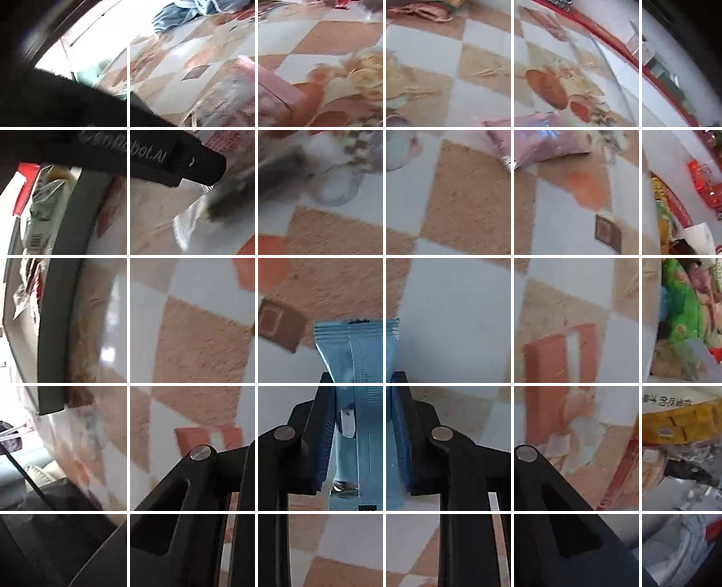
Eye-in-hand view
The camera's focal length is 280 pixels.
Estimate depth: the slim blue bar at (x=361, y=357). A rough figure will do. 11 cm
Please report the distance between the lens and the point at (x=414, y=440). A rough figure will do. 8 cm
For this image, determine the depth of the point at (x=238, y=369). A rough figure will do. 13 cm
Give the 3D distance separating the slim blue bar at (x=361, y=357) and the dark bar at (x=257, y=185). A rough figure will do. 11 cm
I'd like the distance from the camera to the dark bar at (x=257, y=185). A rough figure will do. 13 cm
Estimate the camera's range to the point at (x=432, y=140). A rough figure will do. 13 cm
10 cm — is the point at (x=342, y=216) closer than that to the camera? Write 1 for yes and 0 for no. 0
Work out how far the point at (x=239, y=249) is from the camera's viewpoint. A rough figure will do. 13 cm
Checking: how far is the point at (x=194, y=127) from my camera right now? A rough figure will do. 11 cm
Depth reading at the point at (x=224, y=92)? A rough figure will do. 10 cm
